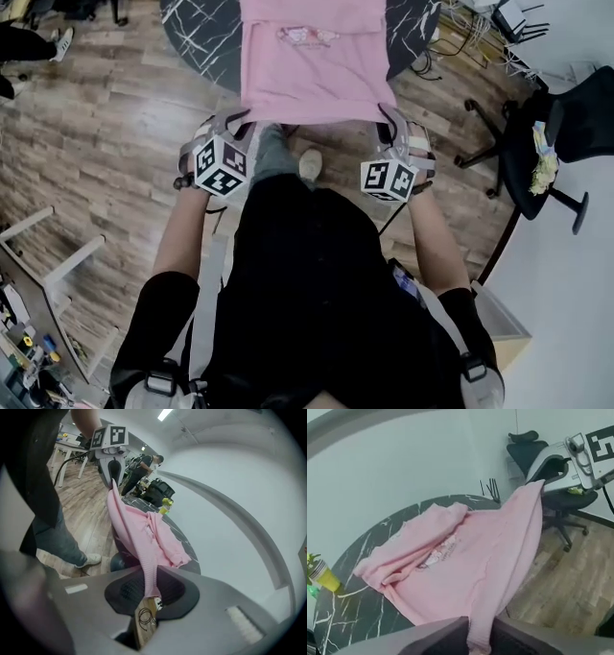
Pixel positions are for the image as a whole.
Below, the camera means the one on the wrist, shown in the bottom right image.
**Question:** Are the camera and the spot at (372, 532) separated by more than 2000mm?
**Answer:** no

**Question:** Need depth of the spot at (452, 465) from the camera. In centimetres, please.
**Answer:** 119.6cm

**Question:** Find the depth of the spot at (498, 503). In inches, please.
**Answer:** 50.1in

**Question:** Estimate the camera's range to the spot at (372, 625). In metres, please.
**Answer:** 0.206m

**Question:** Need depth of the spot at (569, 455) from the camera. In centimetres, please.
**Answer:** 18.5cm

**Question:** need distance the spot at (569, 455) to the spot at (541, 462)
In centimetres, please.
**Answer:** 5.8cm

